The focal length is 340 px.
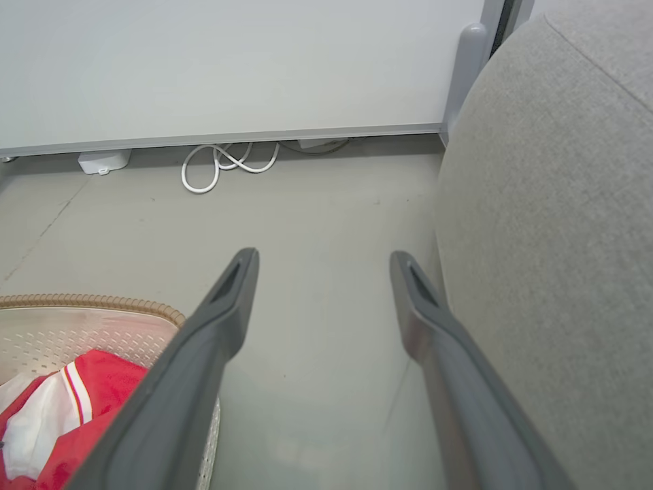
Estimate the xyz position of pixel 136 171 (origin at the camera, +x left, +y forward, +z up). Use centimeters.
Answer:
(40.7, 70.3, 15.6)

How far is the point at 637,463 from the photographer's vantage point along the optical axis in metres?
0.106

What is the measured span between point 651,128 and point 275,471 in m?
0.408

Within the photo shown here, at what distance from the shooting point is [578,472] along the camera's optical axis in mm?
130

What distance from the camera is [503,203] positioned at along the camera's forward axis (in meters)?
0.217

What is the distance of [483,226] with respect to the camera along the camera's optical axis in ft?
0.797

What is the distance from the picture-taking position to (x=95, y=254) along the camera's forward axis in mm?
559

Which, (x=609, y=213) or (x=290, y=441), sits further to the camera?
(x=290, y=441)

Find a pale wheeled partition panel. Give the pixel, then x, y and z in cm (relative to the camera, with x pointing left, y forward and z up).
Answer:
(200, 62), at (20.5, 53.0, 29.6)

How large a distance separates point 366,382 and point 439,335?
359 millimetres

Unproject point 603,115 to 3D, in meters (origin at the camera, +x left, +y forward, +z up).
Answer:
(-0.136, 0.159, 0.064)

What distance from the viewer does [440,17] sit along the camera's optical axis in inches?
18.85

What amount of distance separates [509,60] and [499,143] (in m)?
0.076

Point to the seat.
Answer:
(608, 205)

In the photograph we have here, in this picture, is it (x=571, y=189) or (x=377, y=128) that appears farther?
(x=377, y=128)

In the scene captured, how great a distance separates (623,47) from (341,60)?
0.425m

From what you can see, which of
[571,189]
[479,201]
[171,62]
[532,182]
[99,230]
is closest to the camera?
[571,189]

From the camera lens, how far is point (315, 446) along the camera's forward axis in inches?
14.21

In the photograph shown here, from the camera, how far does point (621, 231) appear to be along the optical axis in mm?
131
